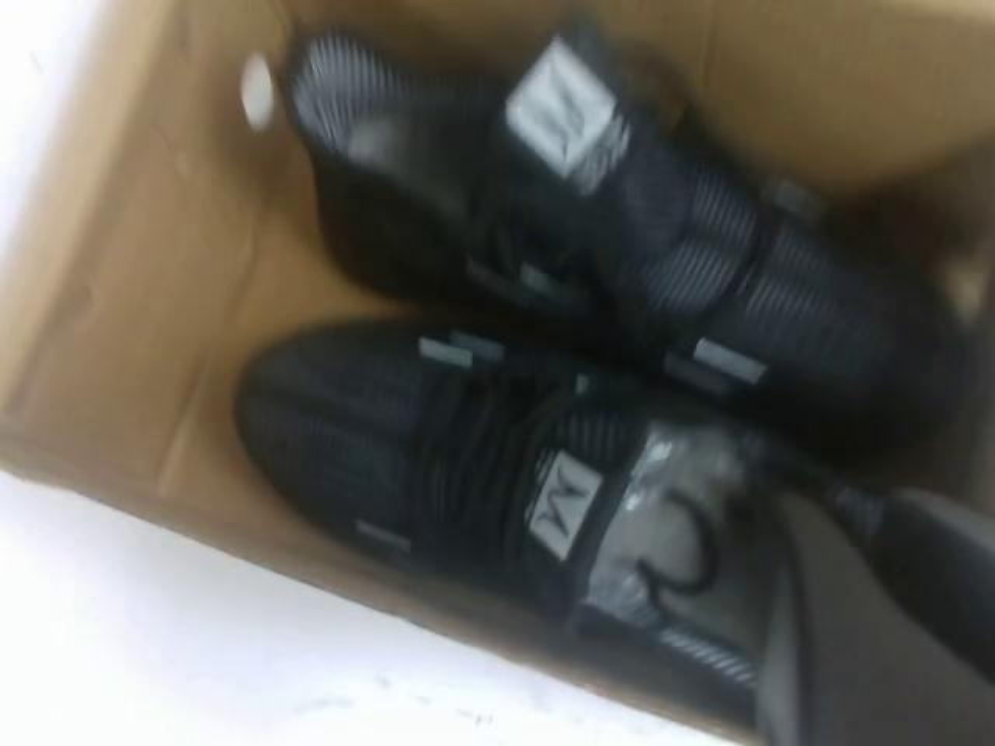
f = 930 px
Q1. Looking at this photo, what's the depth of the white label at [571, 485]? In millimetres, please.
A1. 295 millimetres

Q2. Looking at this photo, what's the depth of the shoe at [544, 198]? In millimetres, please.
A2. 318 millimetres

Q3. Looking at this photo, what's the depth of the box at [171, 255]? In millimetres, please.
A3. 366 millimetres

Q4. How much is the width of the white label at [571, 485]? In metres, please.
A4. 0.017 metres

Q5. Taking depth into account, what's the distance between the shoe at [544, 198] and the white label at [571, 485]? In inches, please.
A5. 3.9 inches

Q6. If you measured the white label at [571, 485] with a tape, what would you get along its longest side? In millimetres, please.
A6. 28 millimetres

